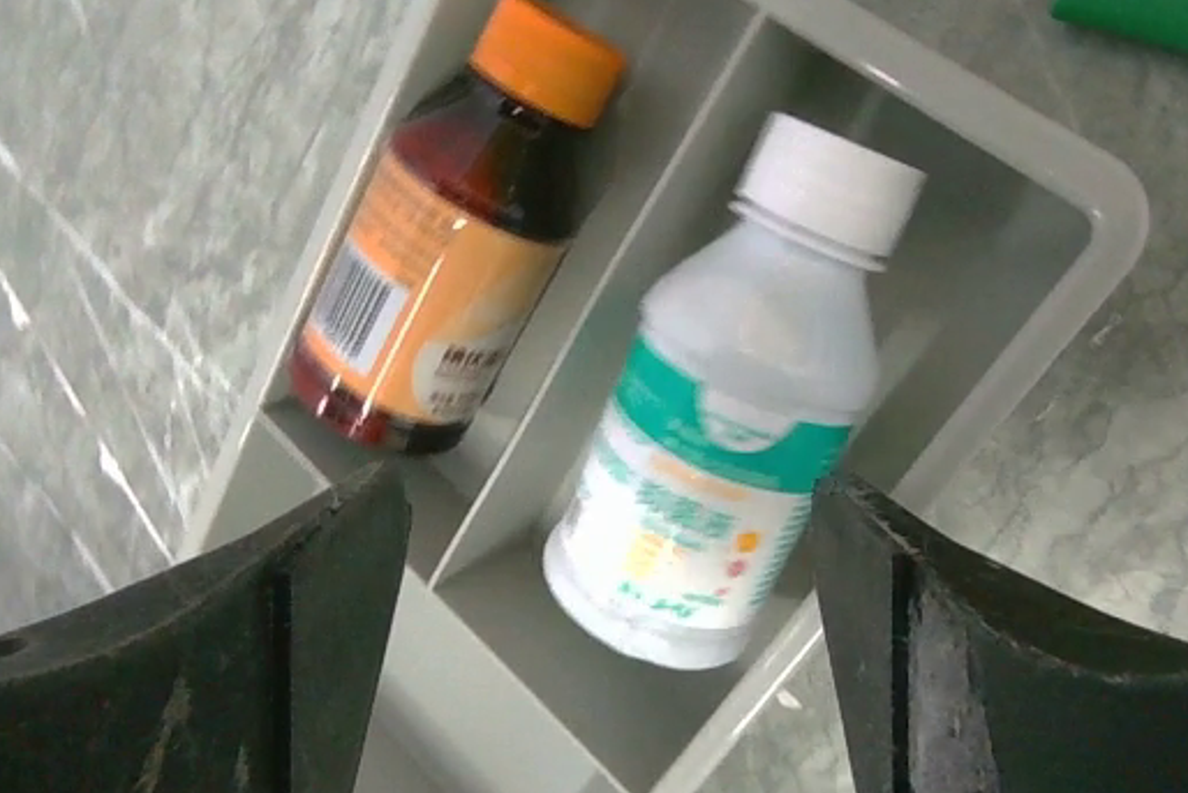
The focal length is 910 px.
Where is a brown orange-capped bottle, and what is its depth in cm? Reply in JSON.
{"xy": [458, 234], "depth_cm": 18.2}
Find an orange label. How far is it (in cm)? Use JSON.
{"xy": [428, 294], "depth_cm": 18.7}
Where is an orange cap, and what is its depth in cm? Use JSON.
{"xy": [551, 63], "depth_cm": 17.7}
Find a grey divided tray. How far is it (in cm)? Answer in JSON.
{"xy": [530, 757], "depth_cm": 24.0}
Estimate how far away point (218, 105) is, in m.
0.271
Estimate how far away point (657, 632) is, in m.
0.170
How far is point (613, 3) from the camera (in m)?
0.204
